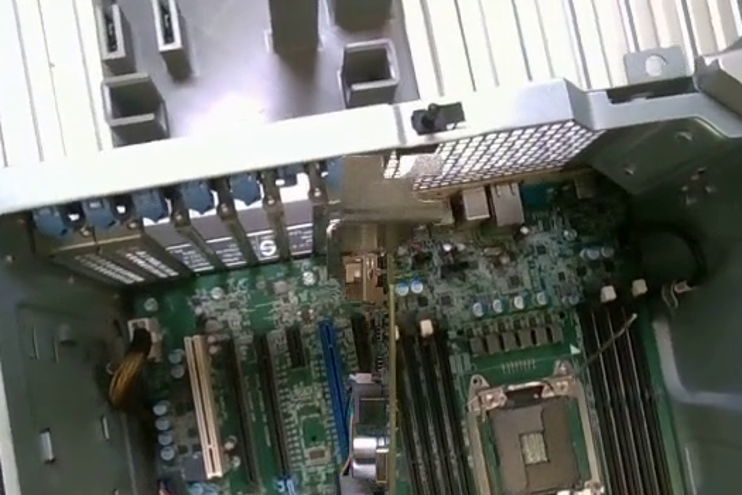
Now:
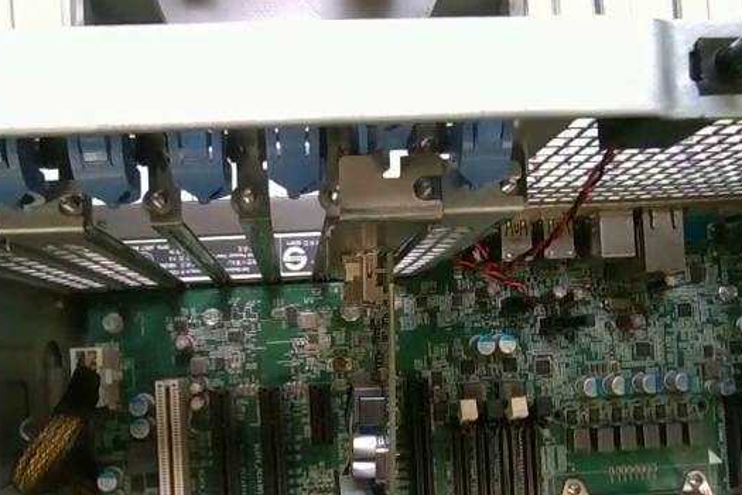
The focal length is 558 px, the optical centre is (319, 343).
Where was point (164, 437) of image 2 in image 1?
[194, 374]
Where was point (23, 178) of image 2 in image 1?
[111, 212]
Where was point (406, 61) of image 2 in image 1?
[281, 140]
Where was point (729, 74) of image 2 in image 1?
[429, 123]
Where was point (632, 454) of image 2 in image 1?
[516, 353]
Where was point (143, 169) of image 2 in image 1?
[168, 201]
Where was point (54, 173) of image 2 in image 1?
[122, 208]
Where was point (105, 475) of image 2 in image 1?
[158, 405]
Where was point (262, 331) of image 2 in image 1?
[251, 299]
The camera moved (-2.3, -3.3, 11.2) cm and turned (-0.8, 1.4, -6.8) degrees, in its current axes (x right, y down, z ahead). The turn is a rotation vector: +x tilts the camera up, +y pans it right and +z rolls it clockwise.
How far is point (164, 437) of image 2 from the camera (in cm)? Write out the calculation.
Match in image 1: (194, 374)
Lens distortion: small
With the camera's turn undone = (194, 374) rotated by (0.8, -1.4, 6.8) degrees = (177, 350)
Disparity in y = 350 − 437 = -87 px
Pixels from centre = 350 − 343 = 7 px
Depth = (focal length × move down − pixels from centre × move ahead) / disparity = (558 × (-3.3) − 7 × 11.2) / (-87) = (-1841.4 − 78.4) / (-87) = -1919.8 / (-87) = 22.1 cm
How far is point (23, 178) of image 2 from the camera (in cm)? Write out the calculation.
Match in image 1: (111, 212)
Lens distortion: small
With the camera's turn undone = (111, 212) rotated by (0.8, -1.4, 6.8) degrees = (112, 178)
Disparity in x = 112 − 23 = 89 px
Pixels from centre = 112 − 319 = -207 px
Depth = (focal length × move right − pixels from centre × move ahead) / disparity = (558 × (-2.3) − (-207) × 11.2) / 89 = (-1283.4 − (-2318.4)) / 89 = 1035 / 89 = 11.6 cm
